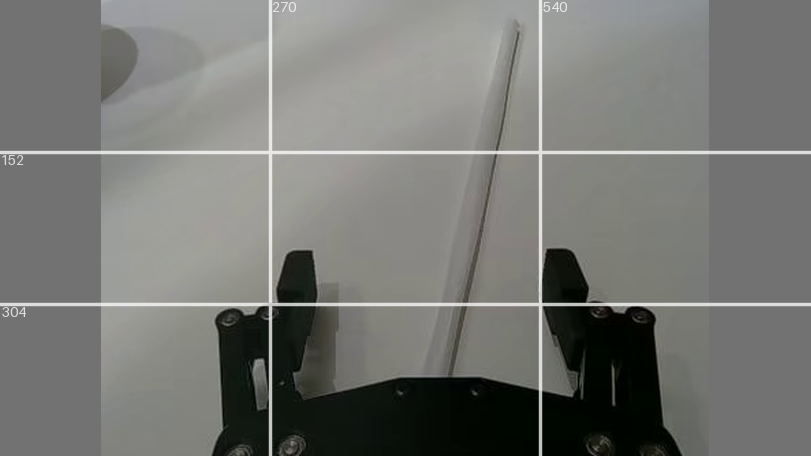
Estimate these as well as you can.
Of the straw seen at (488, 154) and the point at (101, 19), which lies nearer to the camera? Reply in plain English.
The straw seen at (488, 154) is closest.
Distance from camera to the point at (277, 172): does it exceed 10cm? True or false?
True.
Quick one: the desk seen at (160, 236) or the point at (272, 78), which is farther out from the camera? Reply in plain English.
It's the point at (272, 78).
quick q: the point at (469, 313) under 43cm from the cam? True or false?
True.
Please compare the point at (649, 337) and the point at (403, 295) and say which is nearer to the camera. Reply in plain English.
The nearer one is the point at (649, 337).
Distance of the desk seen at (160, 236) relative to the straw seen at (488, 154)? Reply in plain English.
They're about 13.3cm apart.
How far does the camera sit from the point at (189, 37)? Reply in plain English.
Looks like 27.9cm.
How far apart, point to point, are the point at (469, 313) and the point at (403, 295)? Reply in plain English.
Roughly 2.3cm in a straight line.
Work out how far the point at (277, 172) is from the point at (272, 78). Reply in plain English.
6.4cm
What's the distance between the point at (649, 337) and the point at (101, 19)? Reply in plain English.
Roughly 31.2cm.
